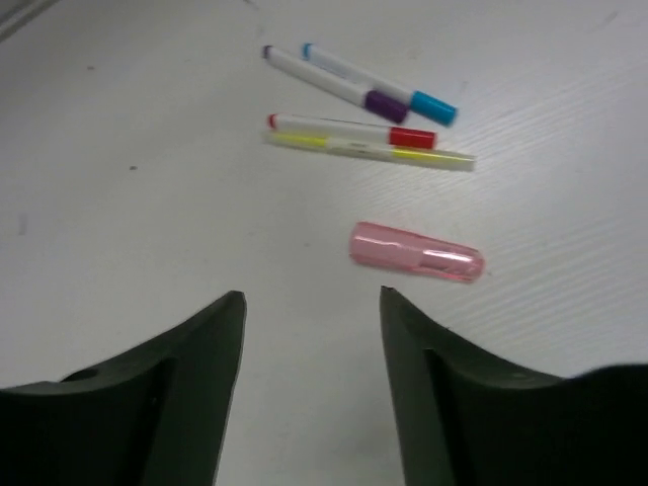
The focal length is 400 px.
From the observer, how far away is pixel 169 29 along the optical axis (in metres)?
0.344

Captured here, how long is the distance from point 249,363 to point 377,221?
0.198m

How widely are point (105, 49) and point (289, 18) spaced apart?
0.600 feet

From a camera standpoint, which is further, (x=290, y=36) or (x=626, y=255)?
(x=290, y=36)

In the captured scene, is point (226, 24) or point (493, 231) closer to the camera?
point (493, 231)

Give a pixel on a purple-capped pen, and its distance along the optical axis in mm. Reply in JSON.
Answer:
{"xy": [331, 80], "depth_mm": 285}

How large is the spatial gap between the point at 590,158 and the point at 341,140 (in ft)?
0.514

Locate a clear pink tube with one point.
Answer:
(415, 254)

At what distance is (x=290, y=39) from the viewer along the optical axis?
30.8cm

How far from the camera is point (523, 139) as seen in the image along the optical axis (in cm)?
25.3

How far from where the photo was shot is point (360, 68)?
0.913ft

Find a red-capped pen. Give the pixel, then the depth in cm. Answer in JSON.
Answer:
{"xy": [349, 132], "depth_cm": 28.0}

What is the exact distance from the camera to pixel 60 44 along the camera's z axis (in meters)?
0.383

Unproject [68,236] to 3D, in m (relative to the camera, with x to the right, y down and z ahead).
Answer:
(-0.235, -0.009, 0.361)

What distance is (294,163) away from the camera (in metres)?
0.299

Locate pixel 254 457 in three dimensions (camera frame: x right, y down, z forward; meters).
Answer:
(-0.017, 0.051, 0.096)

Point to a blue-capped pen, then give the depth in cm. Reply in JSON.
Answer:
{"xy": [382, 84], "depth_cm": 27.3}

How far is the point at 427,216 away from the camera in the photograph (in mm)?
267

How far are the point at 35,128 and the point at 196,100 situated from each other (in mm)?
183

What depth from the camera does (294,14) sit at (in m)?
0.309

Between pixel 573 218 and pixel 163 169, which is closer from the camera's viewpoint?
pixel 573 218

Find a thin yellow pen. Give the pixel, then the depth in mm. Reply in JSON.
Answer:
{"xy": [370, 152], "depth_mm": 275}
